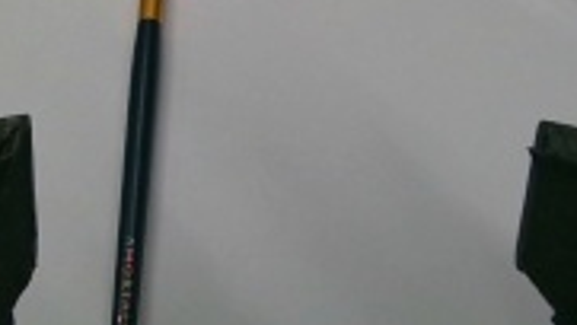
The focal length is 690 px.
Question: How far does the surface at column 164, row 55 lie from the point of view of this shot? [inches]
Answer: Around 7.8 in.

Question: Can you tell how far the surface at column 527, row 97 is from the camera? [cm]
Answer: Depth: 19.8 cm.

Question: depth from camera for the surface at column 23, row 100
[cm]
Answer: Maybe 18.6 cm.

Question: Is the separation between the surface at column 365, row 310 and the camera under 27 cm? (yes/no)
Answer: yes

